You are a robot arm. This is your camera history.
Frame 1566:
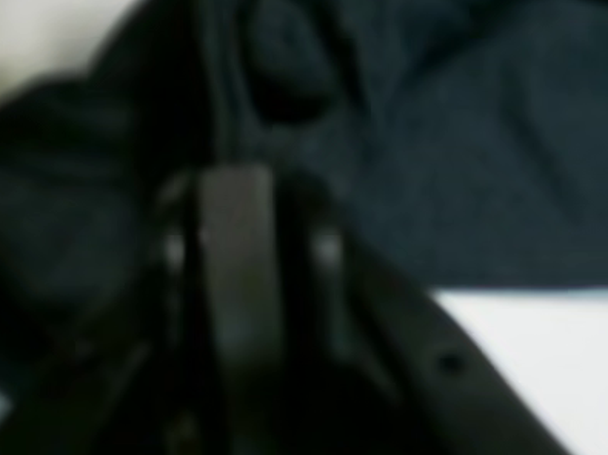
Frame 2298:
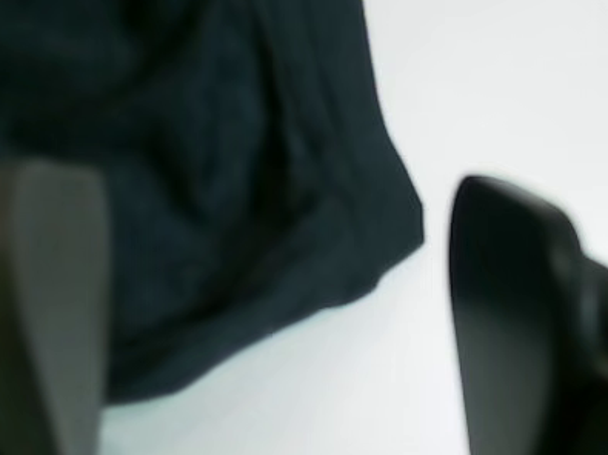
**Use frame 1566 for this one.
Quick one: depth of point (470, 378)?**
Roughly 0.081m.

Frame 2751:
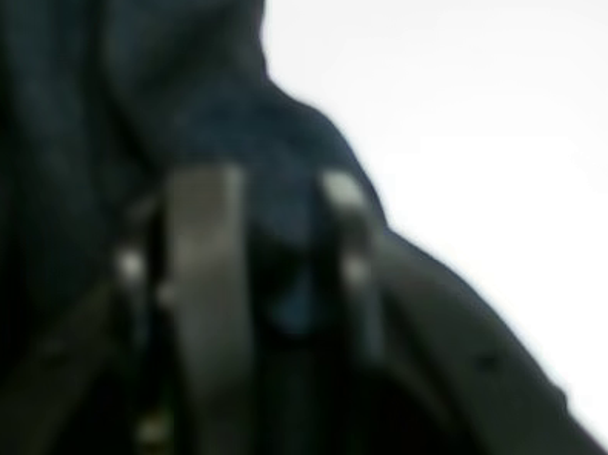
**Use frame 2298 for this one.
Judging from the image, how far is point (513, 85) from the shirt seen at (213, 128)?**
Roughly 0.082m.

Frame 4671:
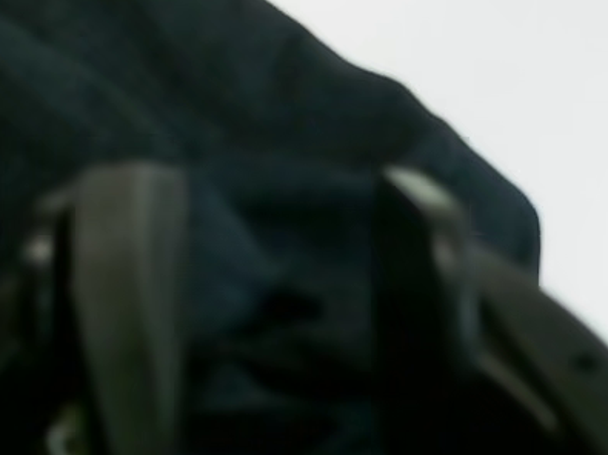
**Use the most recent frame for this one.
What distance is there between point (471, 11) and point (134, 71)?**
Roughly 0.081m.

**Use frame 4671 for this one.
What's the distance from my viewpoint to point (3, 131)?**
Roughly 0.150m.

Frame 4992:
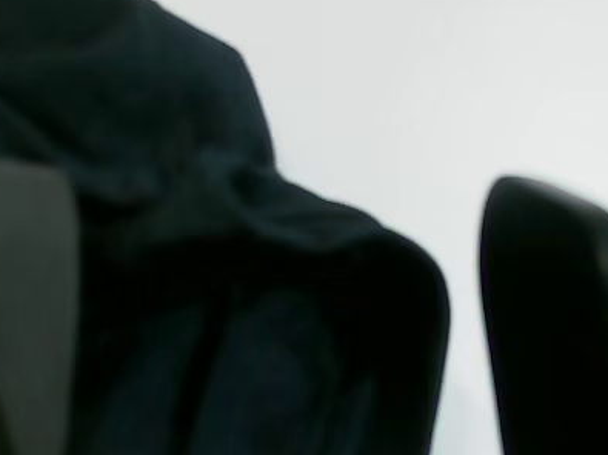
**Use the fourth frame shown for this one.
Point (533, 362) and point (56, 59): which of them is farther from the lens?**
Point (56, 59).

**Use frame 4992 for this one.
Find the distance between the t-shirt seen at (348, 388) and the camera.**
Roughly 0.162m.

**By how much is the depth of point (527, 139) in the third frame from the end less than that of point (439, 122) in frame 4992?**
0.035m.

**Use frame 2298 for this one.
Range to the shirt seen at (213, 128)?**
Roughly 0.154m.

